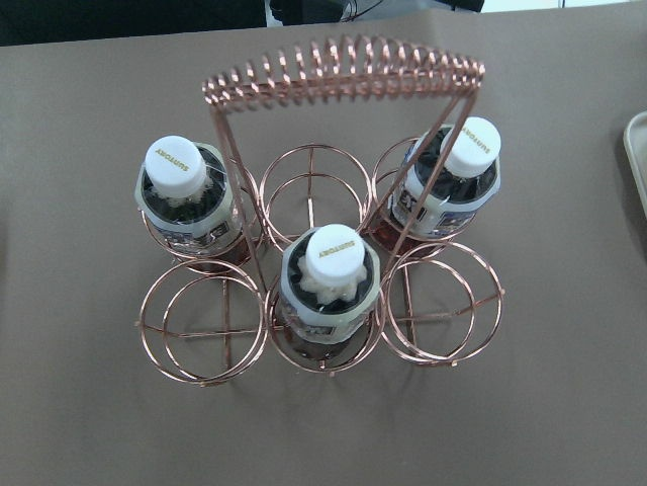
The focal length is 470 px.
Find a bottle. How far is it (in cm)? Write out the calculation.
Pixel: (183, 189)
Edge pixels: (142, 210), (229, 184)
Apparent span = √((229 - 142)² + (210 - 184)²) = 91 px
Real span ≈ 5.7 cm
Depth = focal length · real span / apparent span = 470 · 5.7 / 91 = 29.4 cm
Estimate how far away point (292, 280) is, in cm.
29.2
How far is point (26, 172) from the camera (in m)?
0.49
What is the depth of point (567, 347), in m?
0.44
